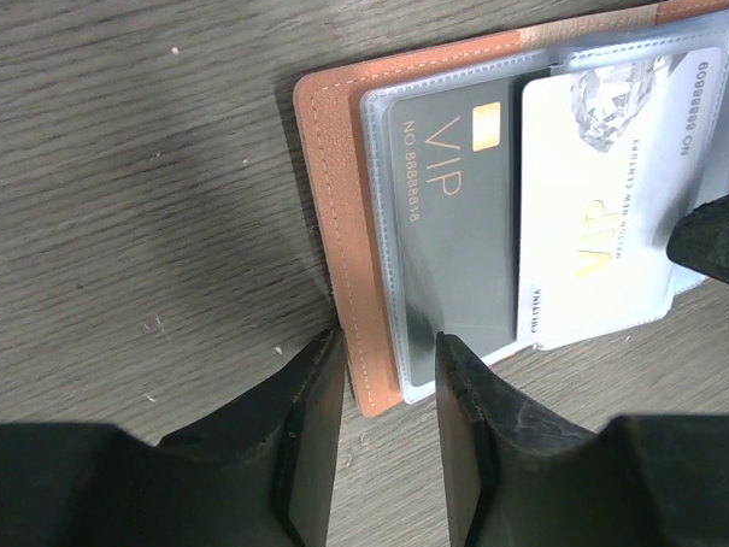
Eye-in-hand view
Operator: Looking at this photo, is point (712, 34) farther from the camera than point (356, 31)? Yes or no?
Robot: yes
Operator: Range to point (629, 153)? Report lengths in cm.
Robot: ~14.3 cm
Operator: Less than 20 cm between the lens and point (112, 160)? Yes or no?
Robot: yes
